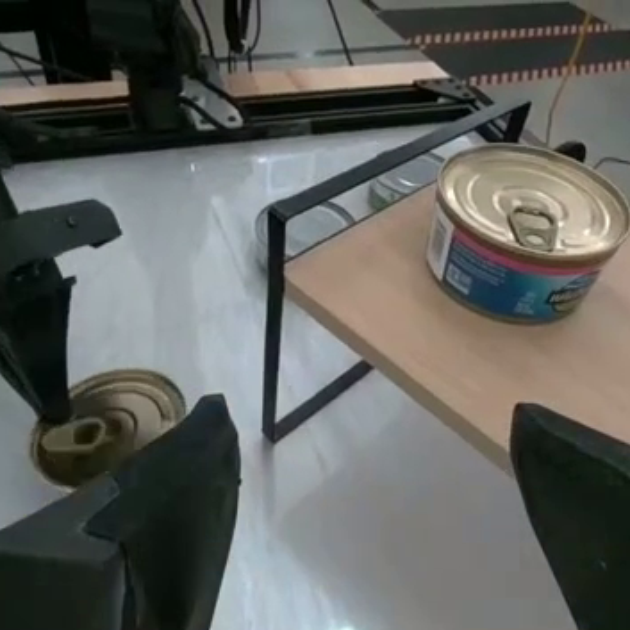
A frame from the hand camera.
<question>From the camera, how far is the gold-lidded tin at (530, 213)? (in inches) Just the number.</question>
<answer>10.1</answer>
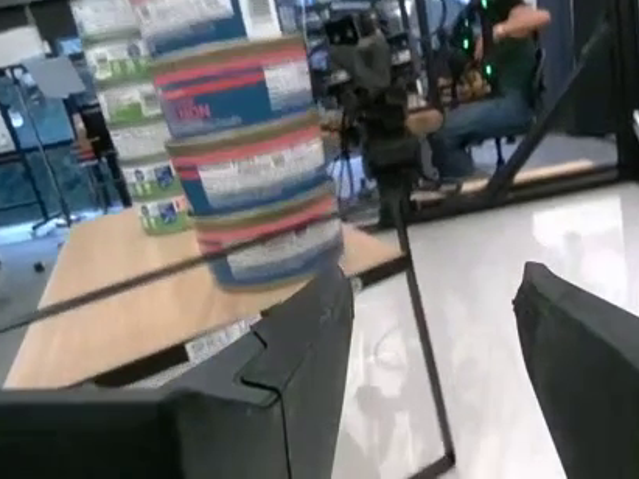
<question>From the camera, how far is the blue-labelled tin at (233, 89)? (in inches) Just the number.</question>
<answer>9.5</answer>
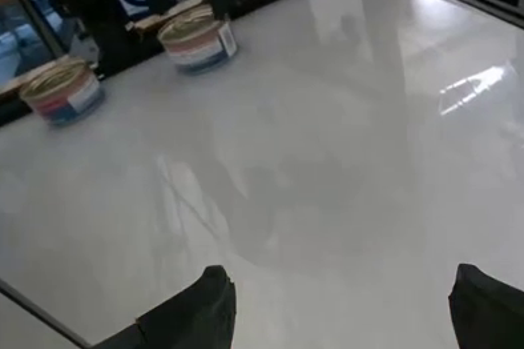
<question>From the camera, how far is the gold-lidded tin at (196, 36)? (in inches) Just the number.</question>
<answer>18.2</answer>
